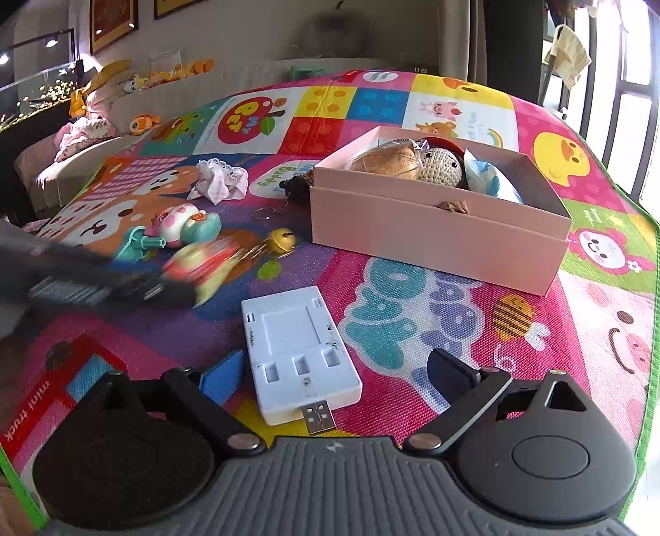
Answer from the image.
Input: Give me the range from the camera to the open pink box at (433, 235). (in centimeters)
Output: 21.2 cm
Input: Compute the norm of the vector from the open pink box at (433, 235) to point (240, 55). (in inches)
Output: 64.7 in
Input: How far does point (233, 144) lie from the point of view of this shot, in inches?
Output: 20.5 in
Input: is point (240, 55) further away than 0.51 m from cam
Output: Yes
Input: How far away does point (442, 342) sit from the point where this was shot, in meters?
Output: 0.175 m
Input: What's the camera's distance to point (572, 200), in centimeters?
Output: 34.5 cm
